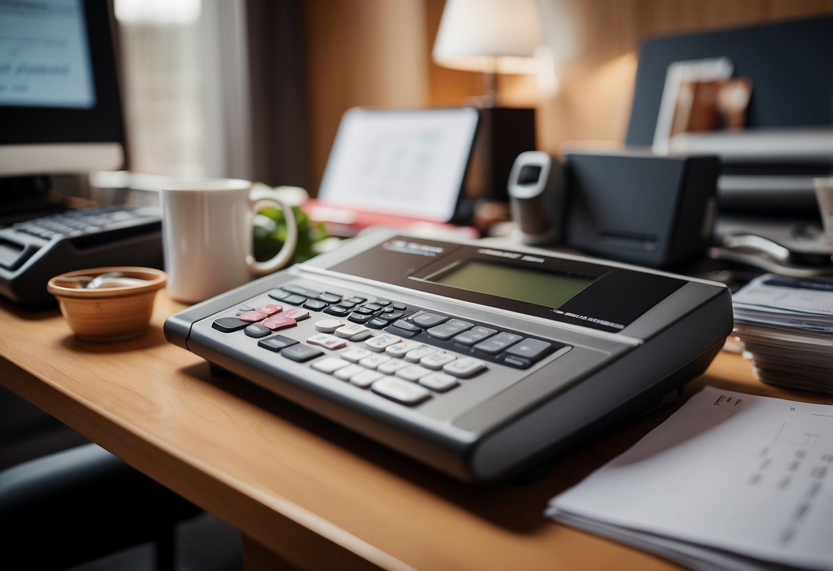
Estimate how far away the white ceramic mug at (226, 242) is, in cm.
64.8
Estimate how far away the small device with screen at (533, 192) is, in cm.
76.3
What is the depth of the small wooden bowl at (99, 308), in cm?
54.8
